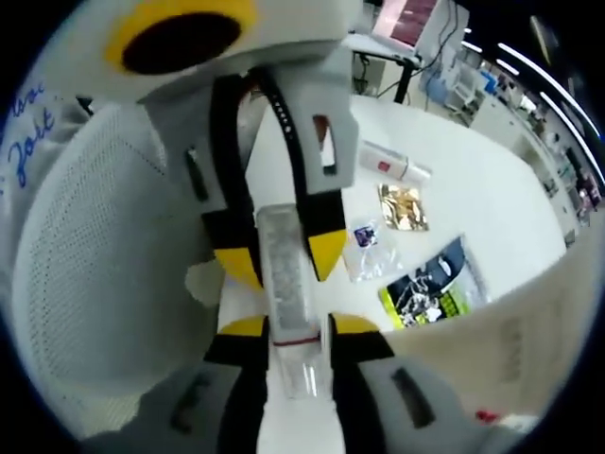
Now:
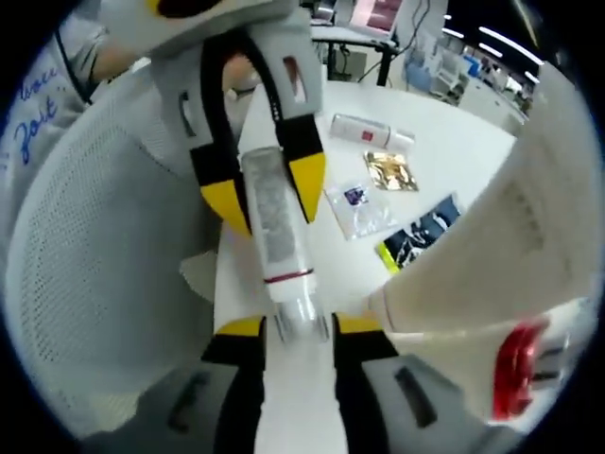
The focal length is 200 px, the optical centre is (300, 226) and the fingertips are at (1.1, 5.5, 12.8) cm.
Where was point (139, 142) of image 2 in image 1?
[146, 155]
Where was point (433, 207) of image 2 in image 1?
[440, 250]
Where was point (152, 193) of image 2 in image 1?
[158, 207]
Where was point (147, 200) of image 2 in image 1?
[153, 214]
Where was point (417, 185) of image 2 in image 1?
[427, 225]
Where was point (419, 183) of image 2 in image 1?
[429, 222]
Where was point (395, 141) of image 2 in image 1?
[411, 174]
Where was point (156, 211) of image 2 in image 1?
[162, 223]
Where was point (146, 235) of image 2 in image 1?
[152, 249]
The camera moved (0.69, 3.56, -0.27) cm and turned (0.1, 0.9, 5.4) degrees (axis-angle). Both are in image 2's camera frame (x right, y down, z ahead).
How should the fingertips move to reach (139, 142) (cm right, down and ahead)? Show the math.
Match in image 1: (146, 155)
Lens distortion: too large to triangulate
Estimated depth ≈ 15.9 cm
Right of the camera ≈ -18.8 cm
Down from the camera ≈ -9.7 cm
Offset = (right, down, depth) − fingertips = (-18.8, -9.7, 15.9) − (1.1, 5.5, 12.8) = (-19.9, -15.2, 3.1) cm
Would the fingertips close on that exact spot? no
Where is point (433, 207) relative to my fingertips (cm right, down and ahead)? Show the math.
Match in image 1: (440, 250)
Lens distortion: too large to triangulate
Estimated depth ≈ 20.1 cm
Right of the camera ≈ 16.0 cm
Down from the camera ≈ -2.2 cm
Offset = (right, down, depth) − fingertips = (16.0, -2.2, 20.1) − (1.1, 5.5, 12.8) = (14.9, -7.7, 7.3) cm
Would the fingertips close on that exact spot? no
